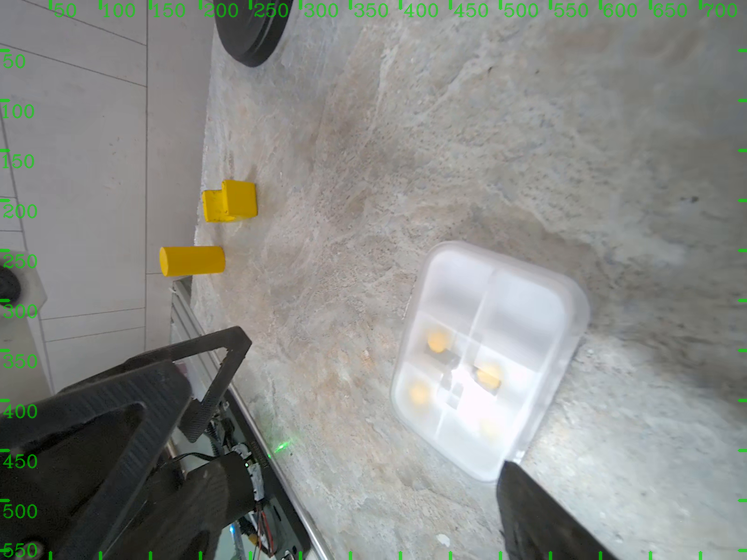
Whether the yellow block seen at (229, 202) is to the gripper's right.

no

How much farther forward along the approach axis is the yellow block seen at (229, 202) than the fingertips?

About 235 mm.

